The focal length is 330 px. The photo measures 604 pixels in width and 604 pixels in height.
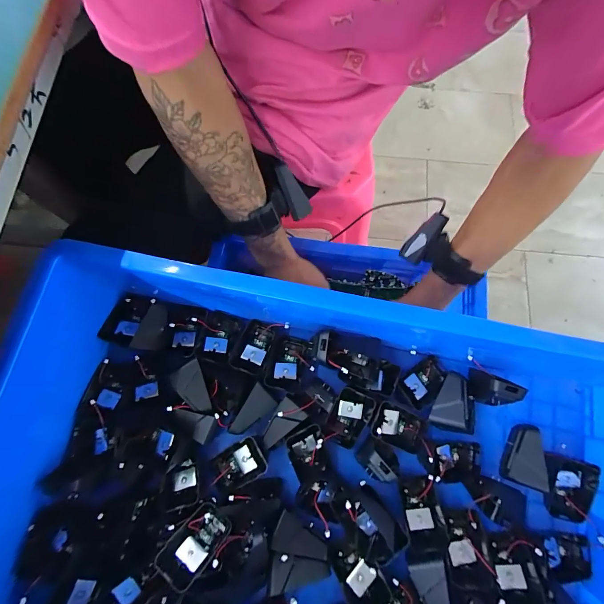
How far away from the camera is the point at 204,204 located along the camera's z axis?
1.537ft

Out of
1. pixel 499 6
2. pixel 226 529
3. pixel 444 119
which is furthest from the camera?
pixel 444 119

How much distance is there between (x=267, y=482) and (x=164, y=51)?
1.402 feet

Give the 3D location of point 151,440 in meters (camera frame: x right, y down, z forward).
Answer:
(-0.173, 0.159, 0.374)

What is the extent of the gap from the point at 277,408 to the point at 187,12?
374mm

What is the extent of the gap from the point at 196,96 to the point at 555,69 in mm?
271

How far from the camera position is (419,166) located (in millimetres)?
1063

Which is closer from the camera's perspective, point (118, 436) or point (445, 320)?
point (118, 436)

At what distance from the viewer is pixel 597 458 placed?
37.5 centimetres

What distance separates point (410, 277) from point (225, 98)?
14.28 inches

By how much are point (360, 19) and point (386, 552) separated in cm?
46.9

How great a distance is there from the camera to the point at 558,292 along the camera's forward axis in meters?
0.97

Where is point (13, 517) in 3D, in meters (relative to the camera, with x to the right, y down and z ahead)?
(-0.293, 0.220, 0.331)

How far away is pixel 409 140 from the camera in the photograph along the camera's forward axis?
1078mm

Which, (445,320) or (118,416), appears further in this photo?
(445,320)

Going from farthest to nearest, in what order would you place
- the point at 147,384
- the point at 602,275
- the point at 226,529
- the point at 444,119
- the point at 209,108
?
the point at 444,119 → the point at 602,275 → the point at 147,384 → the point at 226,529 → the point at 209,108

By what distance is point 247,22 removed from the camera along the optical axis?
30.5 centimetres

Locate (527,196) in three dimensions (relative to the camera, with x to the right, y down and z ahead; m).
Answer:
(0.220, -0.102, 0.318)

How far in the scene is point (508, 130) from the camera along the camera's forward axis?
1092 mm

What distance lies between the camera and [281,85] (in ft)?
1.08

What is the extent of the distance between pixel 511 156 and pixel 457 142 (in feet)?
2.98

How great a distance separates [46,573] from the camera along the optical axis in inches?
12.79

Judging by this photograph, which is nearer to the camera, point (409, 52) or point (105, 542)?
point (409, 52)
